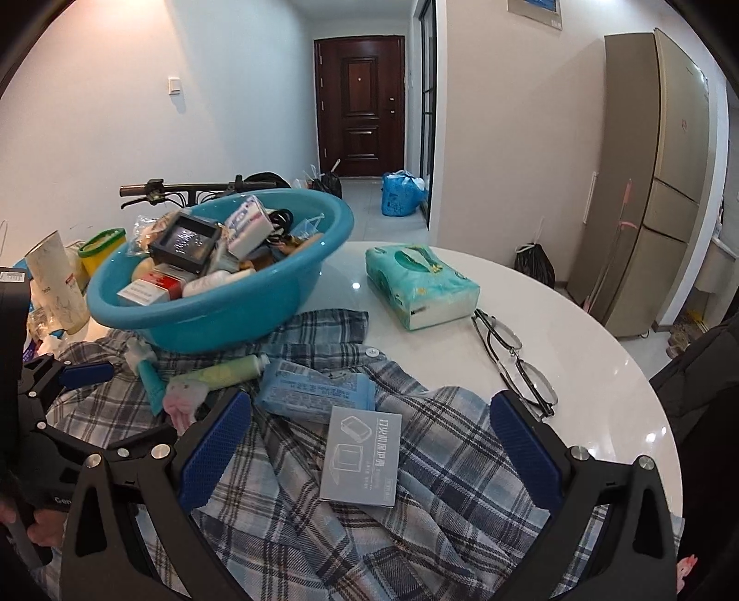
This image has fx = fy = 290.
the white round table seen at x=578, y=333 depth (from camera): 11.1 inches
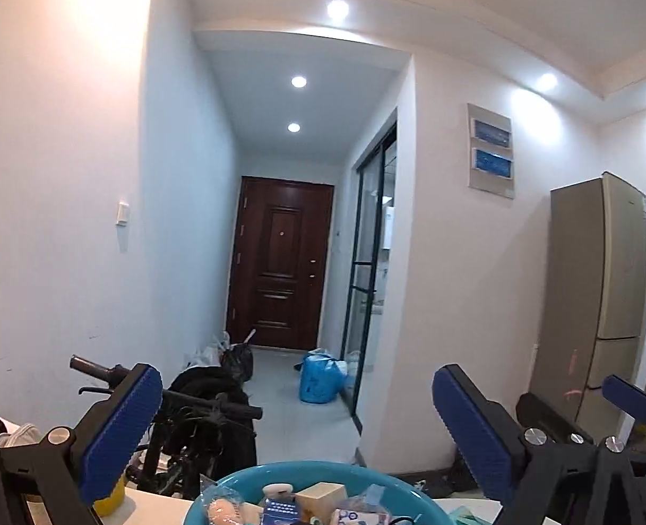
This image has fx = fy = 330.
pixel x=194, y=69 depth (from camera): 62.8 inches
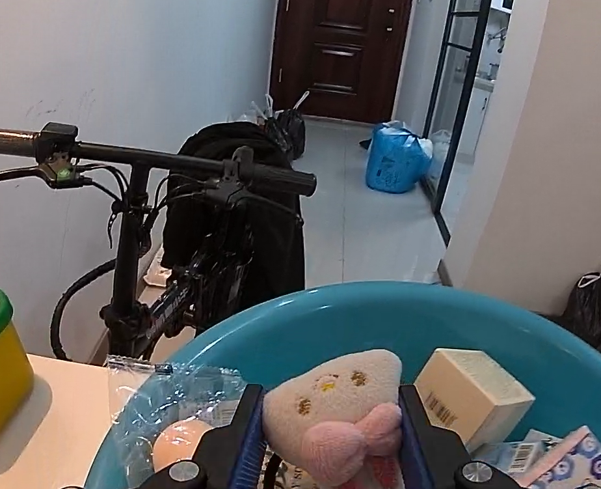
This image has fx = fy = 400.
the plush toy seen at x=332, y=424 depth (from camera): 3.7 inches
